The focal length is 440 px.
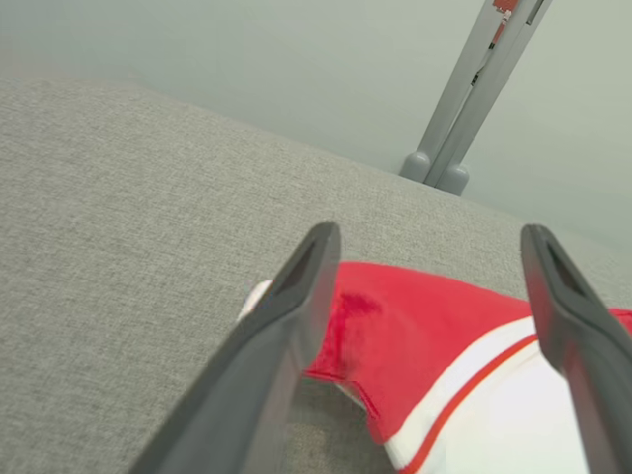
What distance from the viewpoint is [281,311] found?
0.261ft

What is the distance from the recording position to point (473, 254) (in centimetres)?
28.1

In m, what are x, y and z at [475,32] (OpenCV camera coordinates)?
(0.202, -0.264, 0.523)

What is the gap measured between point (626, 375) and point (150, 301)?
0.184m

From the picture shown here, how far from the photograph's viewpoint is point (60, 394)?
0.559 feet

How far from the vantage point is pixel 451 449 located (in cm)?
14.3

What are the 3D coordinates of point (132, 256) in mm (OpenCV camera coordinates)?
(-80, 8, 219)

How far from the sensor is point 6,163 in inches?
9.77

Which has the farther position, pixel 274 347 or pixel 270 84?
pixel 270 84

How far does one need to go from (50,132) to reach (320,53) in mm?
388

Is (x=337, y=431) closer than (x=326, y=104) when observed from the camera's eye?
Yes

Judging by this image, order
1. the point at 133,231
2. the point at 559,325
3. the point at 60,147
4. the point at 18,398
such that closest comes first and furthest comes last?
1. the point at 559,325
2. the point at 18,398
3. the point at 133,231
4. the point at 60,147

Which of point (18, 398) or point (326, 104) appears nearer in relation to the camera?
point (18, 398)

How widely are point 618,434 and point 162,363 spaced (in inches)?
6.42

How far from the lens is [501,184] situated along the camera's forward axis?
660 millimetres

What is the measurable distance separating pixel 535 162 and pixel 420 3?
0.296 m

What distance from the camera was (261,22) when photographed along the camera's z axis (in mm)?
568

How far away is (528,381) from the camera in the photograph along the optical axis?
0.169 metres

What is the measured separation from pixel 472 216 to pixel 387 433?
9.25 inches

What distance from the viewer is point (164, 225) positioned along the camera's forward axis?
0.237 m

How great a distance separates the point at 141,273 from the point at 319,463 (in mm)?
112

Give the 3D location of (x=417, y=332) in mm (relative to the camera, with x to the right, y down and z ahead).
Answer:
(38, 36, 161)

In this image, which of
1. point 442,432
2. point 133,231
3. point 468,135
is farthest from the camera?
point 468,135
